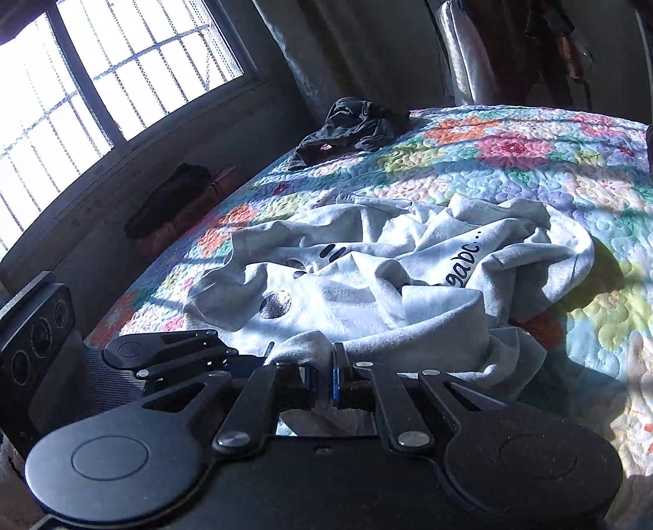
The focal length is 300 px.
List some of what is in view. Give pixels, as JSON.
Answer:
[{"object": "grey T-shirt", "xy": [367, 285]}]

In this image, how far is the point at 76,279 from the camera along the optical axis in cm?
84.2

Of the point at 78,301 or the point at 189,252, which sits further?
the point at 78,301

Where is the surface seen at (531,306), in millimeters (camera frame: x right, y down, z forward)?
(188, 20, 227)

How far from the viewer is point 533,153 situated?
1.316ft

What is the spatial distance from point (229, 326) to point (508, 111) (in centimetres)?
77.6

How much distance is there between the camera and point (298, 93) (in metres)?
1.243

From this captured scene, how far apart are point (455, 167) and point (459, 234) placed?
0.217 metres

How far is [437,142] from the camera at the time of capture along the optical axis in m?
0.569

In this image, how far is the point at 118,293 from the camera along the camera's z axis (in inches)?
37.43

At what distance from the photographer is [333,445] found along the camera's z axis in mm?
57

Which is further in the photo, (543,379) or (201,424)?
(543,379)

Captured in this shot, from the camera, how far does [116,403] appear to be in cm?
13.5

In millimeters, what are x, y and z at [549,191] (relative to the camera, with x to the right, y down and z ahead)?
(316, -129, 325)

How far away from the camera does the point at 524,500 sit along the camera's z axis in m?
0.034

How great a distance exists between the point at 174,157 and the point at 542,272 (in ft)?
3.932

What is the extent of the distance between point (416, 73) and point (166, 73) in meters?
1.160

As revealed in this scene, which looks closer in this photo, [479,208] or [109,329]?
[479,208]
